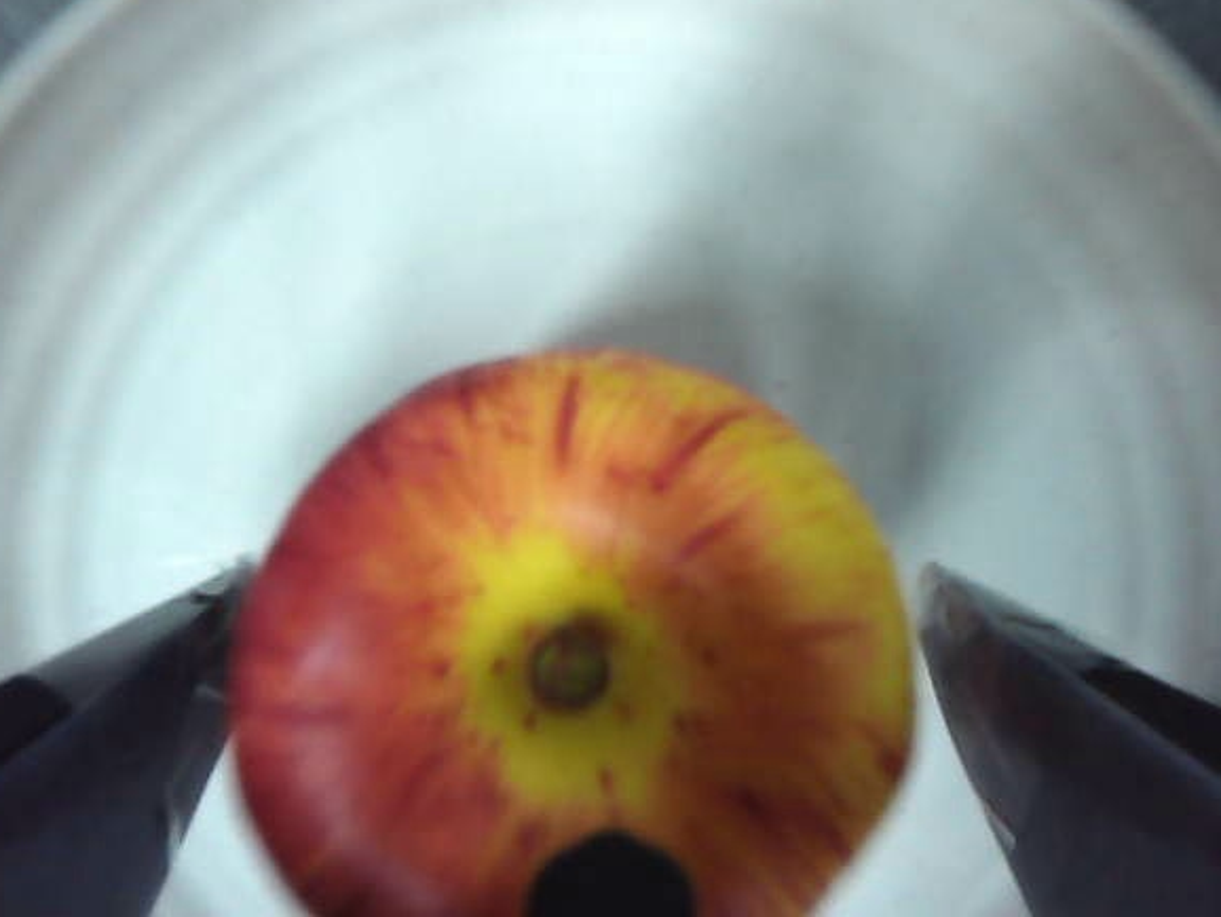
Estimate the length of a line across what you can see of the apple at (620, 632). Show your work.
Actual size ≈ 6.2 cm
Edge pixels: (237, 635), (906, 631)
Apparent size = √((906 − 237)² + (635 − 631)²) = 669 px
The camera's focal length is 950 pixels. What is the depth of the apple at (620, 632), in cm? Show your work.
Distance = focal length × actual size ÷ apparent size = 950 × 6.2 ÷ 669 = 8.8 cm
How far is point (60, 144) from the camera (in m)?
0.124
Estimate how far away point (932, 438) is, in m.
0.149
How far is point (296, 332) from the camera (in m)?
0.143
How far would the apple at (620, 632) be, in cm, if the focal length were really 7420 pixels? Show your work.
Distance = focal length × actual size ÷ apparent size = 7420 × 6.2 ÷ 669 = 68.8 cm
